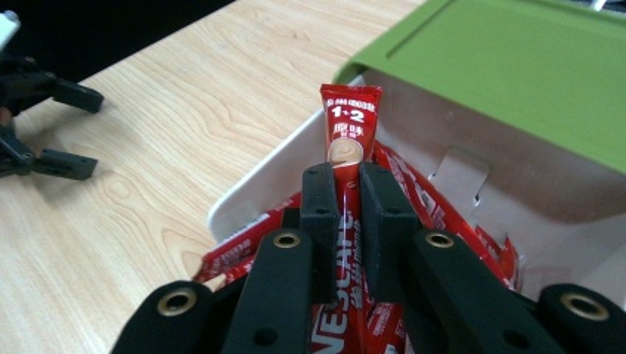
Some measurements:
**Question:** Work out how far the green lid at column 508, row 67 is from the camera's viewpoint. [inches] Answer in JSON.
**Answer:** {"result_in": 6.2}

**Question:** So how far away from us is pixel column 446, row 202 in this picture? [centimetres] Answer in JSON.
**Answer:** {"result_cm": 17.8}

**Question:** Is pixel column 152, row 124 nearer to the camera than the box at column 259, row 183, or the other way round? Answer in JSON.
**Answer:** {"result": "box at column 259, row 183"}

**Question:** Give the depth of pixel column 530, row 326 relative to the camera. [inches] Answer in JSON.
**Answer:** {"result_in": 1.9}

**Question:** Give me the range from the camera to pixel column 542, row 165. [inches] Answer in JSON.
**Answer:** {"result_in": 6.2}

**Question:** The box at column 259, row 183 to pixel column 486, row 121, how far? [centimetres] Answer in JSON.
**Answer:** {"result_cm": 11.7}

